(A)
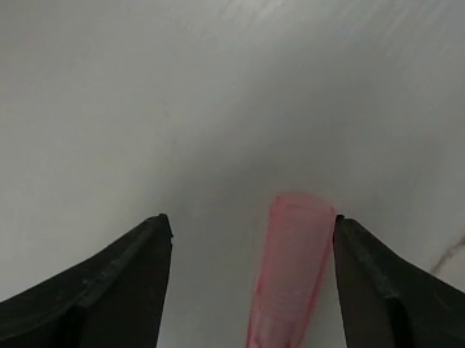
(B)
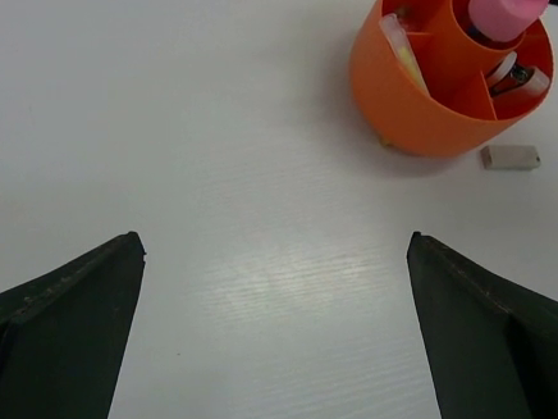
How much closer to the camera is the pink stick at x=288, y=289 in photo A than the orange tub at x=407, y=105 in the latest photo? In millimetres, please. 164 mm.
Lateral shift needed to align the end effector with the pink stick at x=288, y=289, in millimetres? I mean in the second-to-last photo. Right 13 mm.
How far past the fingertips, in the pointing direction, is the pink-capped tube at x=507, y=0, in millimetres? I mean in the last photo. Approx. 210 mm.
